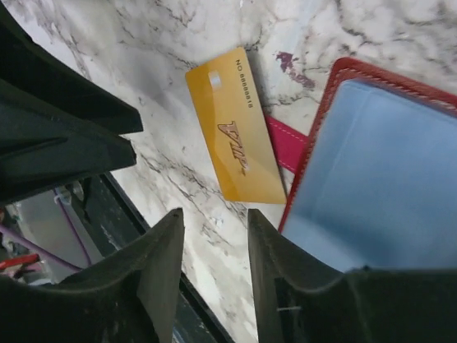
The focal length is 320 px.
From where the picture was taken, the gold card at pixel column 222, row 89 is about 0.179 metres away.
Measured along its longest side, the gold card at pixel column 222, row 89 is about 0.084 metres.
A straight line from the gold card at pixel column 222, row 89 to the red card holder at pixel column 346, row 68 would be 0.071 metres long.
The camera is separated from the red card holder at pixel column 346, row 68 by 0.130 metres.
